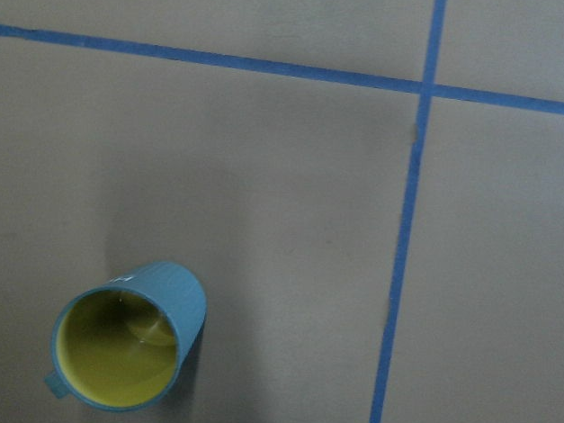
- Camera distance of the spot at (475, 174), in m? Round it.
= 0.35
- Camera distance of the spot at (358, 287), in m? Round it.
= 0.36
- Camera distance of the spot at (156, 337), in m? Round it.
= 0.36
